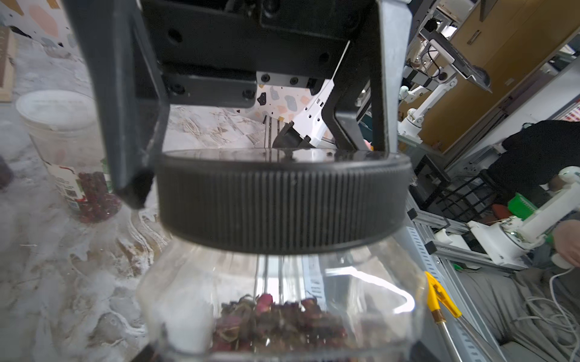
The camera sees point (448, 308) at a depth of 48.0cm.
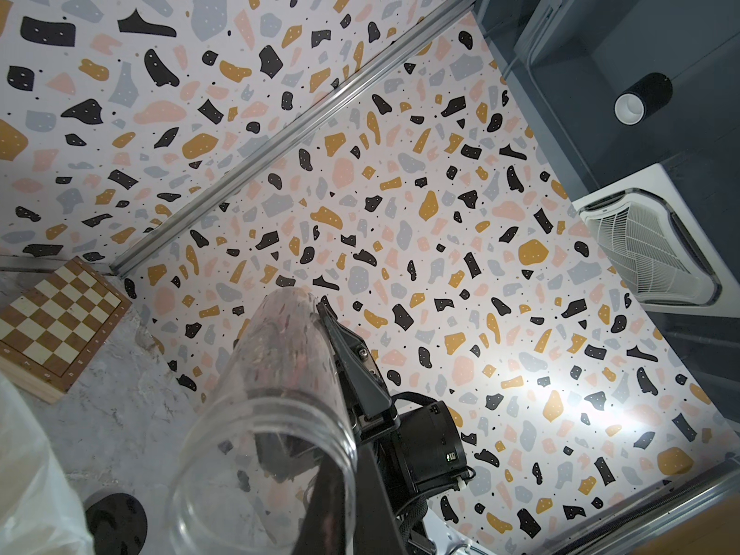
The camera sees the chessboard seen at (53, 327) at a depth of 43.4cm.
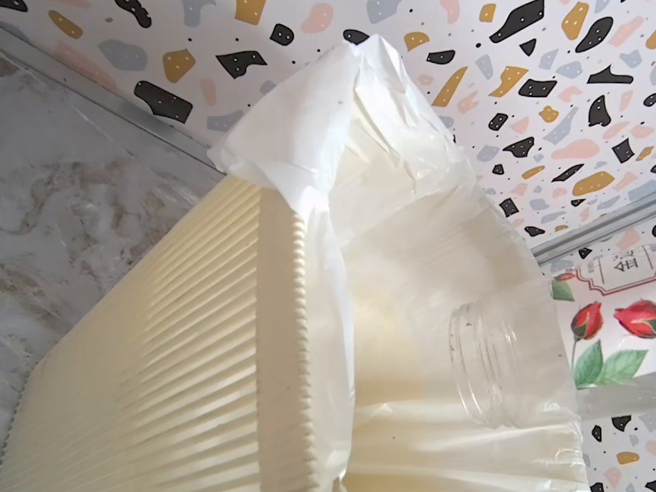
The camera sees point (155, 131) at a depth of 54.7cm.
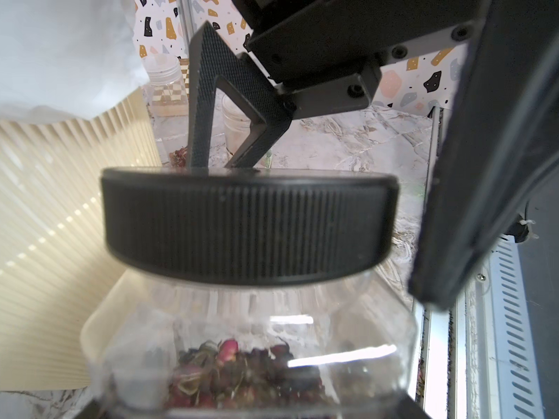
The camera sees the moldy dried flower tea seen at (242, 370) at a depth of 5.6cm.
